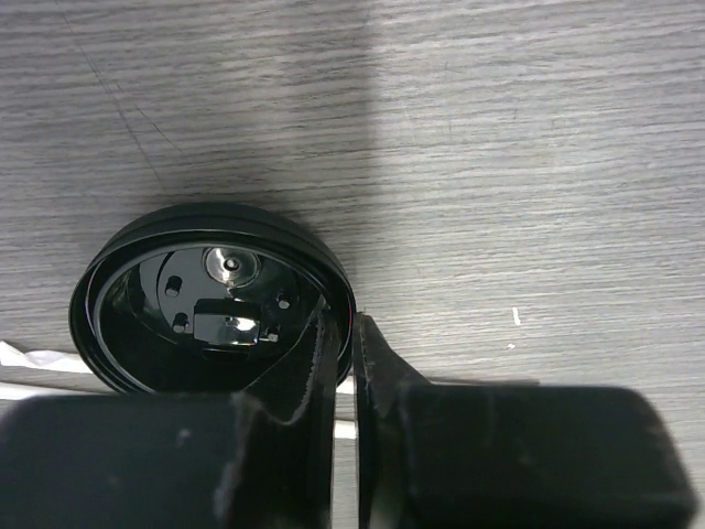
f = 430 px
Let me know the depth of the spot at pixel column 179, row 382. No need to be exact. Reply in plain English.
The depth is 156 mm.
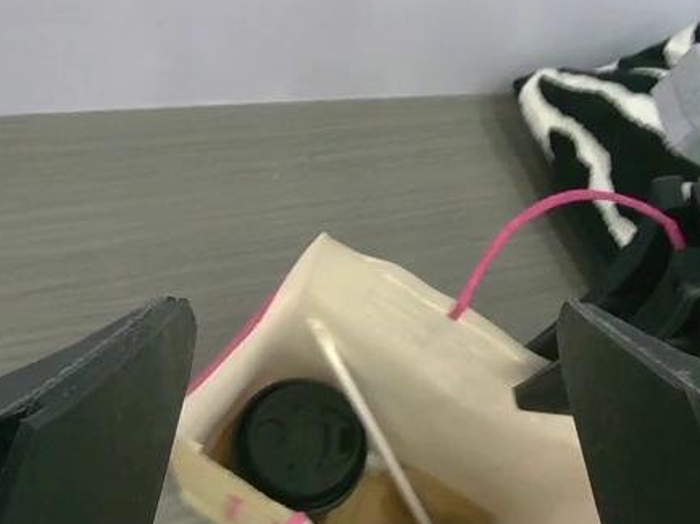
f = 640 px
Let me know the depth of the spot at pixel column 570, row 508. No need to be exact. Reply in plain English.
The depth is 359 mm.
